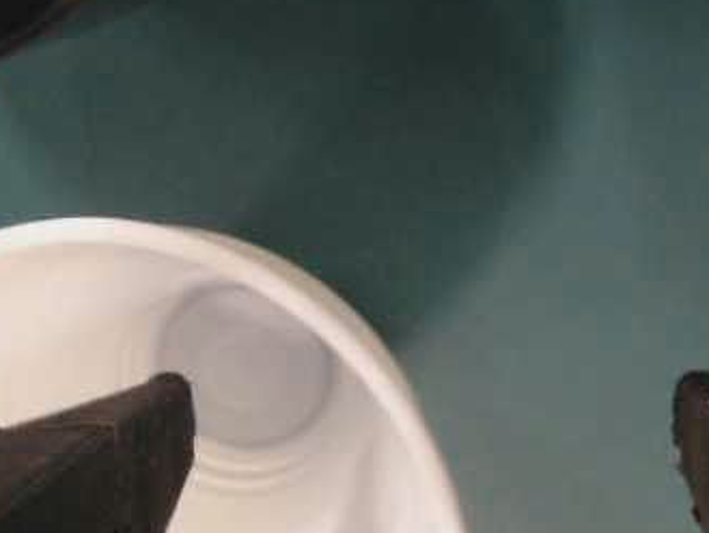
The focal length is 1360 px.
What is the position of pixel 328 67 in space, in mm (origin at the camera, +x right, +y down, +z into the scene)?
(-4, -29, 206)

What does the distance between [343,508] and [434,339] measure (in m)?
0.03

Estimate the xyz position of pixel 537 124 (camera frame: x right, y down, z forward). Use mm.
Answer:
(27, -21, 204)

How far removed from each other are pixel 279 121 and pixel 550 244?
0.04 meters

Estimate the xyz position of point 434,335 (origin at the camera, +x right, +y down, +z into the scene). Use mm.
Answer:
(13, 11, 214)

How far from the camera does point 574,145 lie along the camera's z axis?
0.20 m

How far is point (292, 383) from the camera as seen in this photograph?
0.715 feet

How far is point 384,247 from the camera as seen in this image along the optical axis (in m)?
0.21

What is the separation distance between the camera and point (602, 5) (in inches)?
7.82

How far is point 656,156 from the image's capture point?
0.20 meters

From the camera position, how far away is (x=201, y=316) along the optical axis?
217 mm

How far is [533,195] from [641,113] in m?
0.02

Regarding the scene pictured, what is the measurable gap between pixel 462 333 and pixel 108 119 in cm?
6.3

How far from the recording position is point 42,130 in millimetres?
213

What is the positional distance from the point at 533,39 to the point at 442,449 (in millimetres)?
66

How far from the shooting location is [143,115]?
210 millimetres

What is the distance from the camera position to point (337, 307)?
20.8cm

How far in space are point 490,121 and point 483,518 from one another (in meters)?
0.07
